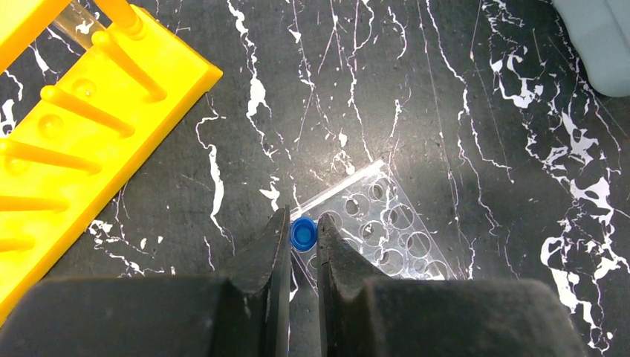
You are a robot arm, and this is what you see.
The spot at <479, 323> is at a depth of 31 millimeters.
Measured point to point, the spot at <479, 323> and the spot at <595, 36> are 268 millimeters apart.
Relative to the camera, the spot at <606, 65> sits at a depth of 207 millimeters.
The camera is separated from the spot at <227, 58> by 230 millimeters.
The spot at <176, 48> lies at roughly 215 millimeters from the camera.
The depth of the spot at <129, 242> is 219 millimeters.
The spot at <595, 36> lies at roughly 207 millimeters from the camera.
